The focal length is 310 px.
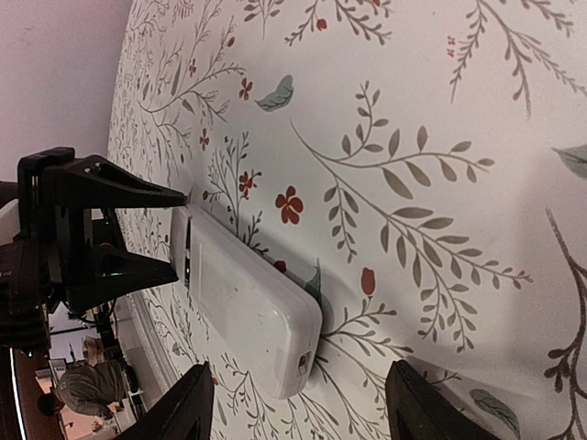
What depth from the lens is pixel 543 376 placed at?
5.8cm

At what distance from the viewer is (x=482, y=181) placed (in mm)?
72

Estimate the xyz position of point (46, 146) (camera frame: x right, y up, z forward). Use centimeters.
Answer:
(-54.1, 15.7, 52.0)

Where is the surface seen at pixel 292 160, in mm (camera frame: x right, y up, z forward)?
(-1, 24, 129)

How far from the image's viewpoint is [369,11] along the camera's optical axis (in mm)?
91

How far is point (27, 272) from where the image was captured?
0.089 meters

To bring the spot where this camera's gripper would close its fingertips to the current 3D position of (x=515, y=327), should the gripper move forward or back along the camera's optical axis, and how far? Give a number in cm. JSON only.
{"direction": "back", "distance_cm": 2.7}

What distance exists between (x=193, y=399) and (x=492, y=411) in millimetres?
90

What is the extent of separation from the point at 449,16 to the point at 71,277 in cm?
23.4

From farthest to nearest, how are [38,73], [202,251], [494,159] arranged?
1. [38,73]
2. [202,251]
3. [494,159]

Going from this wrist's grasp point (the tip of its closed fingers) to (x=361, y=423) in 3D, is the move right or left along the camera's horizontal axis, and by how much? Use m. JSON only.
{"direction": "right", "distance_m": 0.027}

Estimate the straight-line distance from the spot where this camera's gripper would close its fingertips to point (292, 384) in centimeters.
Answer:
2.8

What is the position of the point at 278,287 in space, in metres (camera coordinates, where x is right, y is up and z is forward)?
(-0.006, -0.027, 0.120)

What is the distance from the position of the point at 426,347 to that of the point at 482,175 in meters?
0.055

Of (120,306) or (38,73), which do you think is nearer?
(38,73)

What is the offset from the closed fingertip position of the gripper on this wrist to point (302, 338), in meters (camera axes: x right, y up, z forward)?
(0.001, 0.009, 0.016)

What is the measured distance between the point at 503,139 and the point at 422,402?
0.232ft

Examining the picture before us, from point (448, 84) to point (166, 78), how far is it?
25.5 centimetres

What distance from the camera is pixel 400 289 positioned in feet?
0.310

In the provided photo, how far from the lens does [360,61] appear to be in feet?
0.319

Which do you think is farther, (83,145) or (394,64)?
(83,145)

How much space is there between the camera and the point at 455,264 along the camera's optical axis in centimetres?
8.0

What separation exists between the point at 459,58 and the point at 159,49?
301mm

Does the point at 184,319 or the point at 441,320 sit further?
the point at 184,319

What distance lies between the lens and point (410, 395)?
0.242 ft

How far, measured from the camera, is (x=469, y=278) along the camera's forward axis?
7.7 cm

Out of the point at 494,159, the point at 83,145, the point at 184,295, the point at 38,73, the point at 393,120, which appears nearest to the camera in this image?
the point at 494,159
